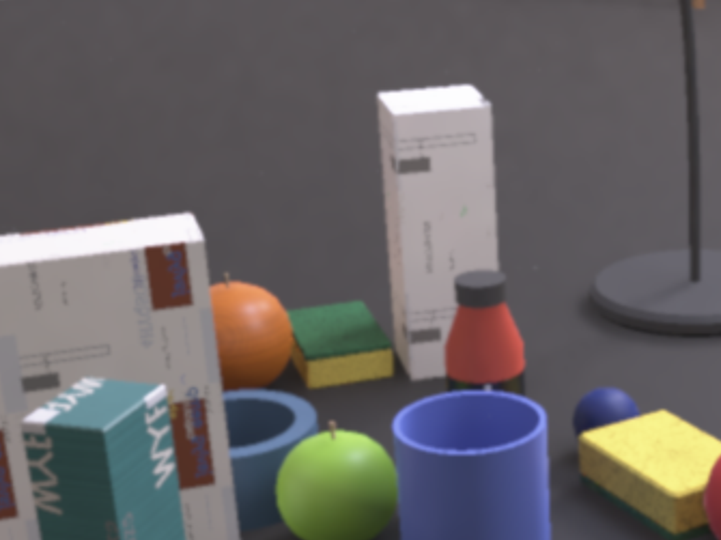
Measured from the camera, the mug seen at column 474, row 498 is 804mm away.
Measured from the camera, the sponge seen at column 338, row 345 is 1131mm away.
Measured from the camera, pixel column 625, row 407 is 969mm away.
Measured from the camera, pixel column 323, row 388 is 1128mm away.
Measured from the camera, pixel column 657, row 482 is 875mm away.
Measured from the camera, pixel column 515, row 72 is 2131mm away.
